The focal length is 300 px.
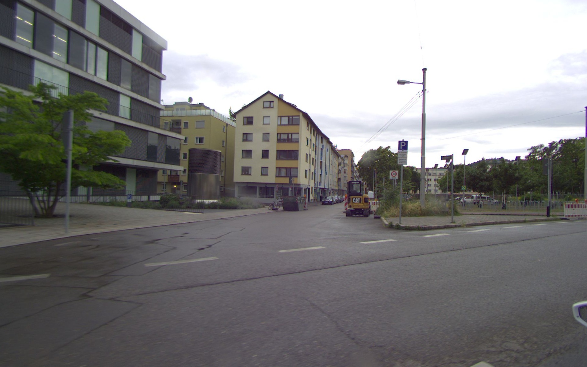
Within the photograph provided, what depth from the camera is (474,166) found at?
40377 mm

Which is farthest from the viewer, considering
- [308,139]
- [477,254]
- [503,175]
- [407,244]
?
[308,139]

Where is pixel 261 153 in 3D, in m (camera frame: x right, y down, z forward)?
(-5.84, -5.21, 51.21)

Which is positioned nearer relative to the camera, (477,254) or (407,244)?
(477,254)

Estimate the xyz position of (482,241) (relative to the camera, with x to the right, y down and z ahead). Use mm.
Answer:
(5546, 1595, 8923)

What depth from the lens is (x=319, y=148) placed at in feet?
219

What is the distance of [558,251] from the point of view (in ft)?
24.9

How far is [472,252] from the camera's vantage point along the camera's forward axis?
737 centimetres

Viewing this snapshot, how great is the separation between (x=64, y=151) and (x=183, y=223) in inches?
197

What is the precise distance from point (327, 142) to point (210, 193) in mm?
47661

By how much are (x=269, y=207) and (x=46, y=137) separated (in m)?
19.8

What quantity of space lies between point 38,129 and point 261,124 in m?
40.0

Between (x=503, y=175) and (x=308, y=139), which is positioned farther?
(x=308, y=139)

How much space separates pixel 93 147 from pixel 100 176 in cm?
183

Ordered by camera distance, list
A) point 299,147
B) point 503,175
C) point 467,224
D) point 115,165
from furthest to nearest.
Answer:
point 299,147 > point 503,175 > point 115,165 > point 467,224

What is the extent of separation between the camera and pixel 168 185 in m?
55.7

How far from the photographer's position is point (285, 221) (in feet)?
46.5

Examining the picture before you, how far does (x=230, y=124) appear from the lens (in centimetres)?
6125

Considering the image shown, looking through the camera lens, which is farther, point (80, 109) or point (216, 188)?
point (216, 188)

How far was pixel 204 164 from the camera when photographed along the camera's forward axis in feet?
100

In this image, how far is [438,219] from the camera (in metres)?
14.8

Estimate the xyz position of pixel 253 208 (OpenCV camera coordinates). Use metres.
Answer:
(-3.58, 1.87, 25.77)

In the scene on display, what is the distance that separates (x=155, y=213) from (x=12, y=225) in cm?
714
